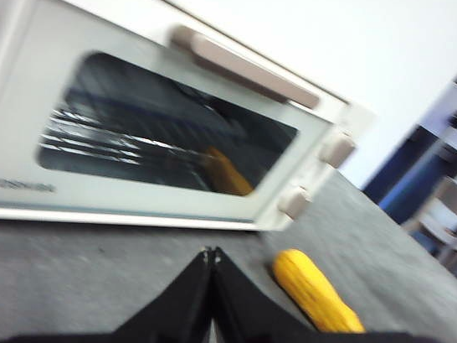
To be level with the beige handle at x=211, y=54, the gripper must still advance 12cm.
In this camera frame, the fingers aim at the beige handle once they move up.
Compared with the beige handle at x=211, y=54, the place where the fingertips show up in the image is lower.
